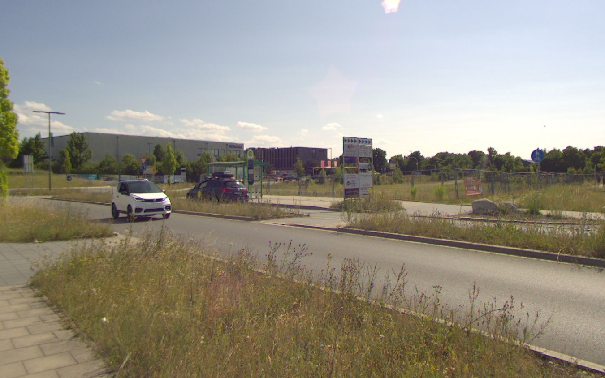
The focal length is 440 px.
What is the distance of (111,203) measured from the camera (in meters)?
17.7

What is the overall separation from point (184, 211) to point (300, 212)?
5.20m

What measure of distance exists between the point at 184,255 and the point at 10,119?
13746mm

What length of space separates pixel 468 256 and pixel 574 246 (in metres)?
1.92

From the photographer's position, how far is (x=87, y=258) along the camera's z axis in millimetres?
7276

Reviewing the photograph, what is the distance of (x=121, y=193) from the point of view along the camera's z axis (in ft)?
55.7

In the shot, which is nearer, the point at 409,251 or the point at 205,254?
the point at 205,254

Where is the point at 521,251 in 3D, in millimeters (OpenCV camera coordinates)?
(4155, 1144, 8419)

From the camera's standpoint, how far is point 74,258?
6.84 meters

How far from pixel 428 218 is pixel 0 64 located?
16875mm

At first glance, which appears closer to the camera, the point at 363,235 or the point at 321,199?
the point at 363,235

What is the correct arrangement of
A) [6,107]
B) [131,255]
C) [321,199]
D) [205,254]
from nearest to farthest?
[131,255]
[205,254]
[6,107]
[321,199]

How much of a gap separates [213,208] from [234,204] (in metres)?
1.26

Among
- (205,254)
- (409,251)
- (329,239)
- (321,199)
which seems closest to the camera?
(205,254)

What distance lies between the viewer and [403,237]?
10476 millimetres

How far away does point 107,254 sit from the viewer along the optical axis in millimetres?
7370

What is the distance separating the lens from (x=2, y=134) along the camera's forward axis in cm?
1676

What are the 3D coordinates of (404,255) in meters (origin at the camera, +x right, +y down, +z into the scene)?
(1.93, 1.21, 8.36)

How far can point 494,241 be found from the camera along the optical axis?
9.18 metres

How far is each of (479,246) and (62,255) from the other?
25.6ft

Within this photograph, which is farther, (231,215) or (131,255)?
(231,215)

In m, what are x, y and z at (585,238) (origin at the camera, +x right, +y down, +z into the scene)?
(5.19, 0.87, 8.15)

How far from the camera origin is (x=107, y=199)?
1807 centimetres
